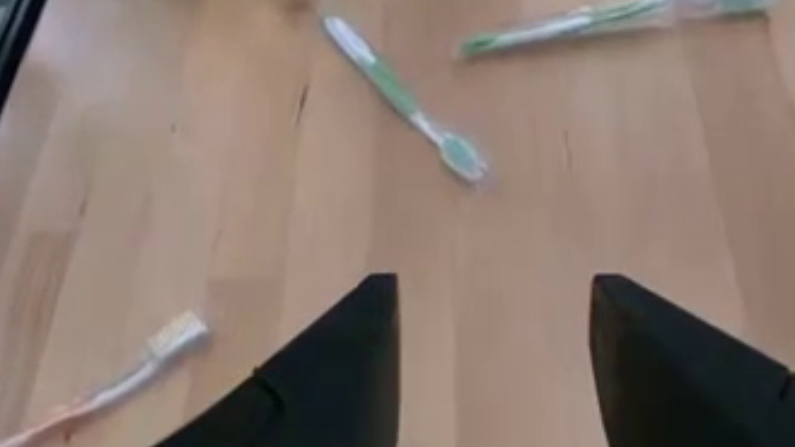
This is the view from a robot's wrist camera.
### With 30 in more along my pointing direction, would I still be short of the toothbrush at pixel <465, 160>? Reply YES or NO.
NO

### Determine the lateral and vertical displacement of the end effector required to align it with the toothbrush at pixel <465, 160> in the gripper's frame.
0.3 in to the right, then 3.6 in down

